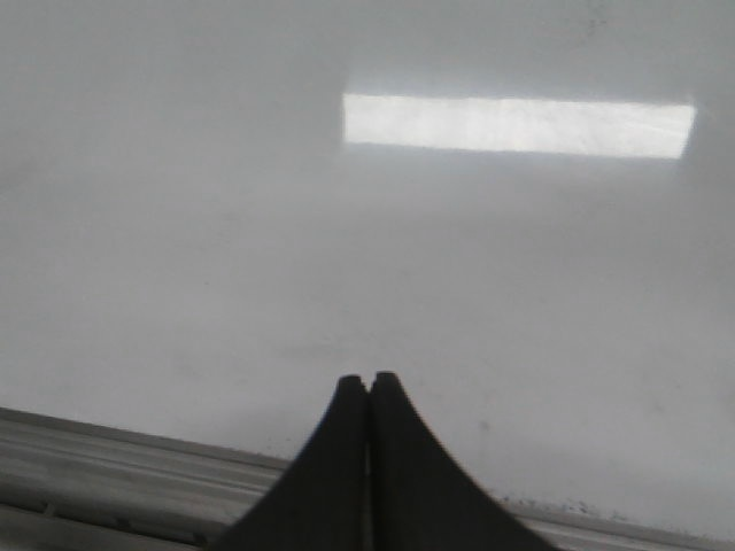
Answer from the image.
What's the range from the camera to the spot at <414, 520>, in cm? Around 6.8 cm
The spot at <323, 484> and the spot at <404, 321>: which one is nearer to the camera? The spot at <323, 484>
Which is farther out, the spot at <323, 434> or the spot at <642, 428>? The spot at <642, 428>
